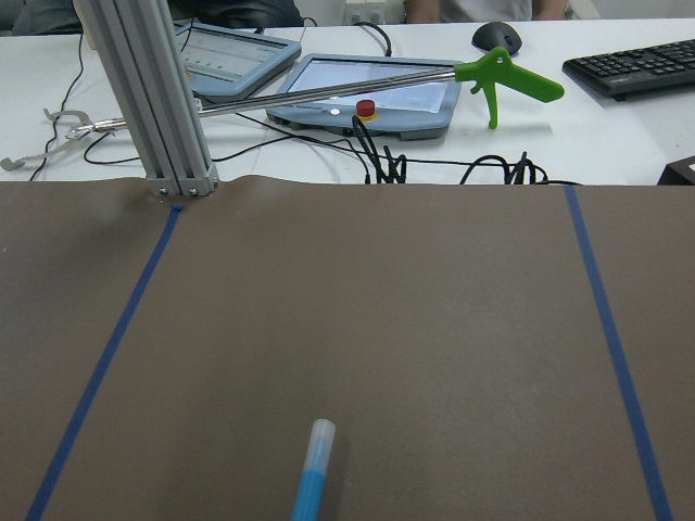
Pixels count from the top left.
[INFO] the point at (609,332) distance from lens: 39.5 centimetres
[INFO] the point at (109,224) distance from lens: 51.7 centimetres
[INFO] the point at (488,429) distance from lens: 34.7 centimetres
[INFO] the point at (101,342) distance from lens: 41.5 centimetres
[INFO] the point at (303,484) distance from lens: 32.0 centimetres
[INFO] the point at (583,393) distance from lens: 36.1 centimetres
